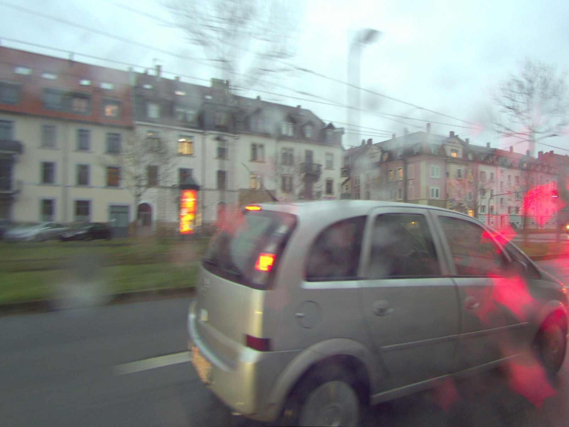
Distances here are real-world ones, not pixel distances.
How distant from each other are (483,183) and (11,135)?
7034 centimetres

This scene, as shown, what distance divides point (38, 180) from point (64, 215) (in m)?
3.57

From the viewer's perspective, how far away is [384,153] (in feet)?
214

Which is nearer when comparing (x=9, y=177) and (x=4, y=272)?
(x=4, y=272)

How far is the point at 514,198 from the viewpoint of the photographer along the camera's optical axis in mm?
70226

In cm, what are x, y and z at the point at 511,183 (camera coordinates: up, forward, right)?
(594, 7020, 4748)

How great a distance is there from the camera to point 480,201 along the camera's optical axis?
64.5m

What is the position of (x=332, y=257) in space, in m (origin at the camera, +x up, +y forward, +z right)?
(-0.27, 2.23, 0.31)

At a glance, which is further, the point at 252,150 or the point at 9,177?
the point at 252,150

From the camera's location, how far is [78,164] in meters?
35.1

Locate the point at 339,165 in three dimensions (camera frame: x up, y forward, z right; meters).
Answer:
(6.51, 49.76, 7.95)

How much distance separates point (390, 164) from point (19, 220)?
53586 millimetres

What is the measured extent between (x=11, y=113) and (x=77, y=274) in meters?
32.8

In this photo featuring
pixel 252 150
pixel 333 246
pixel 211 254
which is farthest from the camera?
pixel 252 150

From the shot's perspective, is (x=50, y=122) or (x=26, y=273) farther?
(x=50, y=122)

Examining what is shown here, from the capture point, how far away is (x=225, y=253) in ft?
6.44

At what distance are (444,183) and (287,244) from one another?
210ft

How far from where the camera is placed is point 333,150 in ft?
160

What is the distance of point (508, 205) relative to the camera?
69.0 m

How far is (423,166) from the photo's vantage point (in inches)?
2252

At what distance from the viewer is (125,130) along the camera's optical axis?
36833 mm

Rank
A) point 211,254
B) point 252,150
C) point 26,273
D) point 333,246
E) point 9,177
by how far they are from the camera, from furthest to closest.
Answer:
point 252,150 → point 9,177 → point 26,273 → point 333,246 → point 211,254

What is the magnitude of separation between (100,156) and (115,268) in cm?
3074
